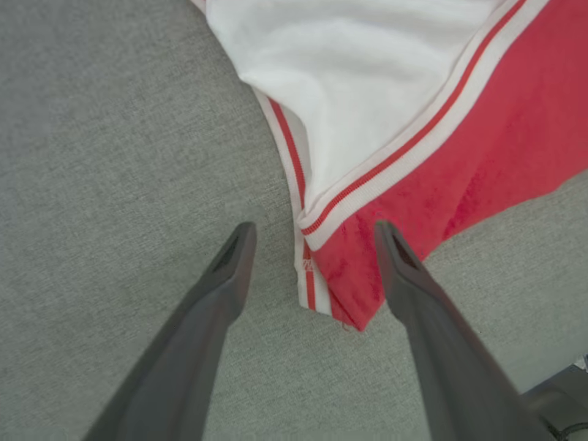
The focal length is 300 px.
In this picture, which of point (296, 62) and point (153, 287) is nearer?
point (296, 62)

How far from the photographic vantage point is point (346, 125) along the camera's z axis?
0.430ft

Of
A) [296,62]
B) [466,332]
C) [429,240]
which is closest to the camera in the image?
[466,332]

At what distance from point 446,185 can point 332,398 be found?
13.0 cm

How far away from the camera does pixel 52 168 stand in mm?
134

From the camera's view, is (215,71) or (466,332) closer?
(466,332)

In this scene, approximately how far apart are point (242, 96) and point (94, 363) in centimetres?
15.0

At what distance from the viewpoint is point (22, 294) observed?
14.3 centimetres

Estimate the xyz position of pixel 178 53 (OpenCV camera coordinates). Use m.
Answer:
(-0.051, -0.074, 0.129)

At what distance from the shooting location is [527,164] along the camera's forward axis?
5.47 inches

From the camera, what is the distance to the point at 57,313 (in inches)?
5.74

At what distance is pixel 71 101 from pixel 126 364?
12.8 cm

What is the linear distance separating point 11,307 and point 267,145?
14.7 cm

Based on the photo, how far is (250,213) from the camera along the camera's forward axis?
142mm

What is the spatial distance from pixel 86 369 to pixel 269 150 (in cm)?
14.3

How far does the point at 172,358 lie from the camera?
63 mm

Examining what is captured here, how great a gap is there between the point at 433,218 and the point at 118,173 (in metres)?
0.148

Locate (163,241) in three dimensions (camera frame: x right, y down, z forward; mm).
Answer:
(-61, 10, 142)

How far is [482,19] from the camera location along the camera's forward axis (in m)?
0.123

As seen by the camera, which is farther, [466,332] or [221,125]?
[221,125]

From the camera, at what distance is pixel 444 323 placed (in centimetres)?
6.7

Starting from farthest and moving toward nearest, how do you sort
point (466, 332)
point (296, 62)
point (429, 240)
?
point (429, 240)
point (296, 62)
point (466, 332)

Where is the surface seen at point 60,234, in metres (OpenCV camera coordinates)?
(-0.108, 0.006, 0.139)
